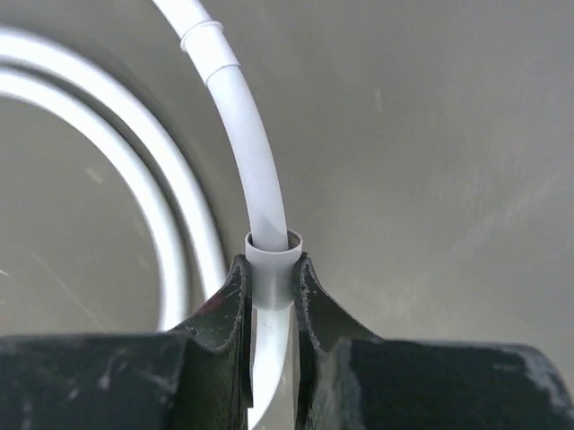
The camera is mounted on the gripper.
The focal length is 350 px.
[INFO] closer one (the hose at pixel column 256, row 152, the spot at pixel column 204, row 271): the hose at pixel column 256, row 152
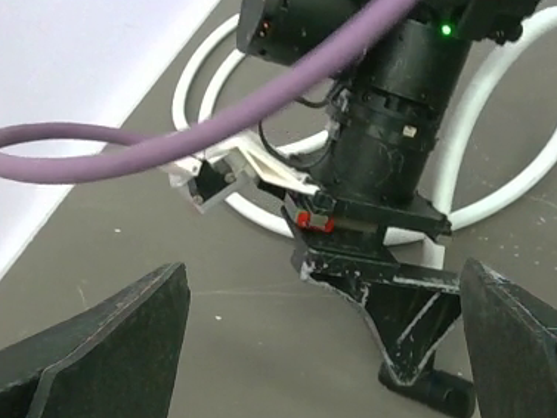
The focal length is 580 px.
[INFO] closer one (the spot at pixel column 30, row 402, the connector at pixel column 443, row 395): the spot at pixel column 30, row 402
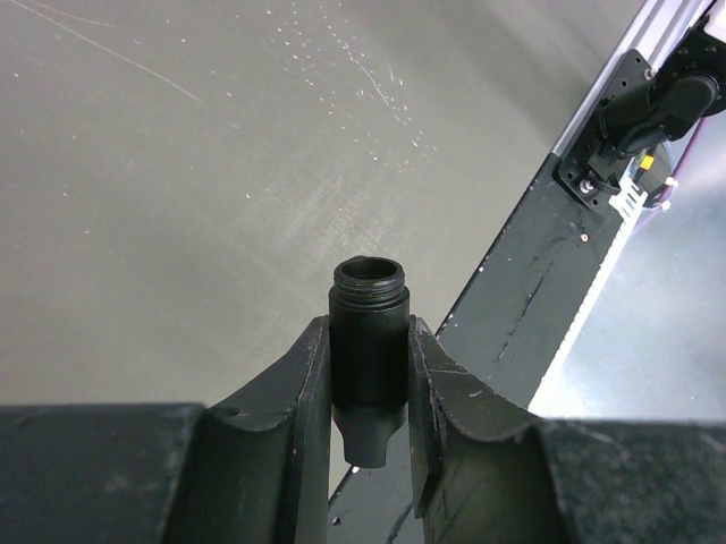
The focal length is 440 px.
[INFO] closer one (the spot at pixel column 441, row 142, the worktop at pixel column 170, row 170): the worktop at pixel column 170, row 170
